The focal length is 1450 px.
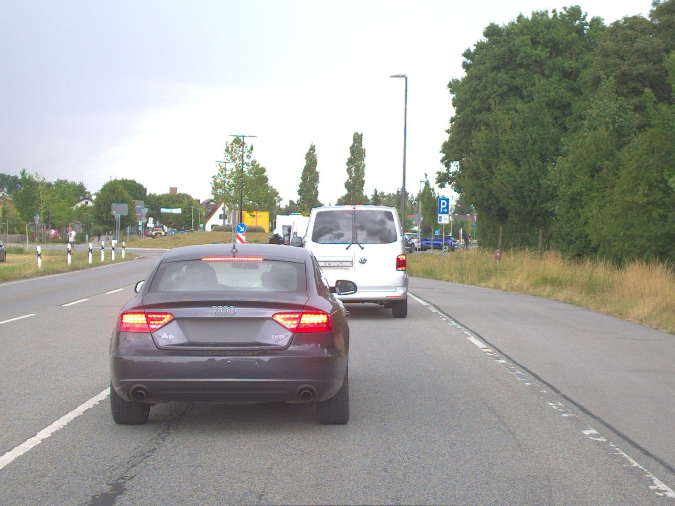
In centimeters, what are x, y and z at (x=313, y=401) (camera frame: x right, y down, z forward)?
(-18, 107, 1043)

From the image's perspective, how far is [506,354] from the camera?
59.2ft

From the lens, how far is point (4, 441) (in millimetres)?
10487

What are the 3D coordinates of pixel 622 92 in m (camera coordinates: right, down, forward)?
(10.54, -5.88, 53.31)

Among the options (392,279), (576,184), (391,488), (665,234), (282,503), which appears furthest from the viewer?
(576,184)

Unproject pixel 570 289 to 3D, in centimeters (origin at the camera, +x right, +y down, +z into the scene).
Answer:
(627, 98, 3885)

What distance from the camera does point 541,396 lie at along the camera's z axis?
13.4 m

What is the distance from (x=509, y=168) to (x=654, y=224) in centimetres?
2557

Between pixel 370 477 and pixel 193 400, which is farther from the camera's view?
pixel 193 400

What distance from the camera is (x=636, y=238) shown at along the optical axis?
4122 centimetres

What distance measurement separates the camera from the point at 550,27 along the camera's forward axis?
79.7 metres

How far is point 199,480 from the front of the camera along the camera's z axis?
893cm

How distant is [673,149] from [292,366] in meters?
32.1

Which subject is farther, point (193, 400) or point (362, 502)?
point (193, 400)

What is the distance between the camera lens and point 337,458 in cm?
969

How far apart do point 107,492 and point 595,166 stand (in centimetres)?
4372

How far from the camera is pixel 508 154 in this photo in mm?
65657

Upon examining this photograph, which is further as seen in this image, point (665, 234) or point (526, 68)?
point (526, 68)

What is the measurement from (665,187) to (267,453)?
3163cm

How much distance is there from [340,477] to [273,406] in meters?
1.47

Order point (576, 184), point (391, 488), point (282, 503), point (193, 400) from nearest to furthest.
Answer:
point (282, 503)
point (391, 488)
point (193, 400)
point (576, 184)

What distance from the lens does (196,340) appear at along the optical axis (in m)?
10.2

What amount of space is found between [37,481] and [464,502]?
2671 millimetres
